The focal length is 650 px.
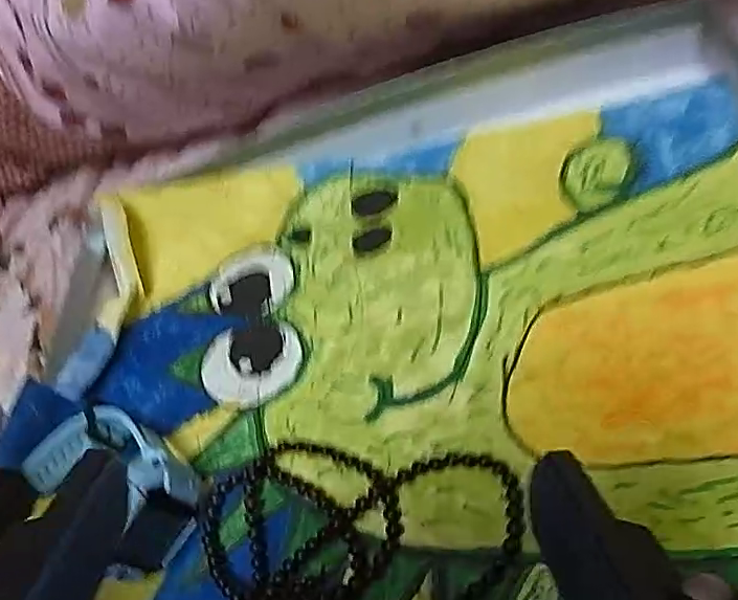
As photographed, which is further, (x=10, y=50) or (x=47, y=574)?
(x=10, y=50)

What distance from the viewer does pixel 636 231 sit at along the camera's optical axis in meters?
0.238

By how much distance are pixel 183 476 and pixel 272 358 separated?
6.8 centimetres

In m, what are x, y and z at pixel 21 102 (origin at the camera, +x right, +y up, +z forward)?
(-0.217, 0.124, 0.348)

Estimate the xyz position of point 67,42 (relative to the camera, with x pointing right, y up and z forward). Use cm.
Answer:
(-16.1, 13.9, 30.0)

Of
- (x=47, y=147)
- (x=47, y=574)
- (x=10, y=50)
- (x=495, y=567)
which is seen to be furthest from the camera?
(x=47, y=147)

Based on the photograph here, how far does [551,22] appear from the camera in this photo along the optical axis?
0.276m

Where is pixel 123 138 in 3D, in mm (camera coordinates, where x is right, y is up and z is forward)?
(-157, 103, 383)

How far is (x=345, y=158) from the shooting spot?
1.057ft

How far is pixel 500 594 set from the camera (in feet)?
0.605

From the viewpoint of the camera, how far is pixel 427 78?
291 mm

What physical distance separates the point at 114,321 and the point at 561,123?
24.9cm

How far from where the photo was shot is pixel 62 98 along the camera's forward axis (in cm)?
34.3

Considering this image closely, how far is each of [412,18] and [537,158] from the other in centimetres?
8.3

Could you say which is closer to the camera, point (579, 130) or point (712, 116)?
point (712, 116)

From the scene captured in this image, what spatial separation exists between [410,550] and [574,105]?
0.206 meters

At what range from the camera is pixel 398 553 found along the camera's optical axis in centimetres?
21.0

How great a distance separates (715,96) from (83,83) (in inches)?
12.85

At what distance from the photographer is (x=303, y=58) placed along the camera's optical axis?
30.6 centimetres

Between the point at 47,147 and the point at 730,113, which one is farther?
the point at 47,147

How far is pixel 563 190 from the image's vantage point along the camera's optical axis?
262 millimetres

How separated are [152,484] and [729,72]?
292 mm

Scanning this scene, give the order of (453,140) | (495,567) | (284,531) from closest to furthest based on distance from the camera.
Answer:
(495,567) → (284,531) → (453,140)
